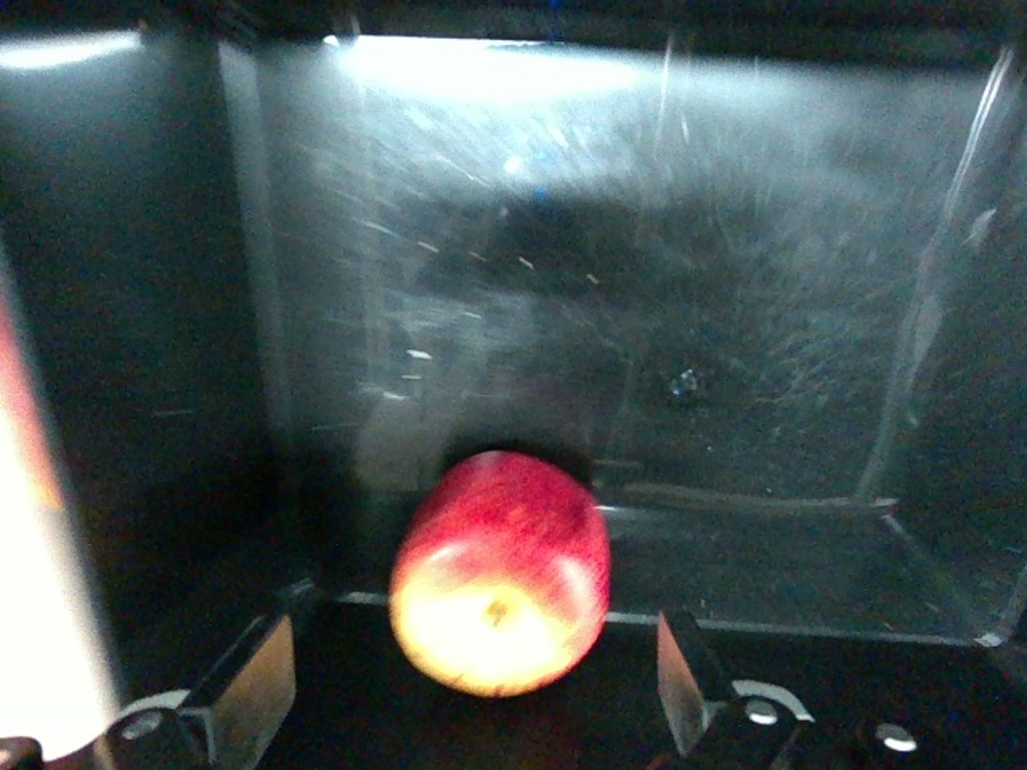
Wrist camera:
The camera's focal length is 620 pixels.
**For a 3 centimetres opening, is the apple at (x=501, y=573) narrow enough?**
no

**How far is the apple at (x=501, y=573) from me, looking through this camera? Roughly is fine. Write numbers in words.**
twenty centimetres

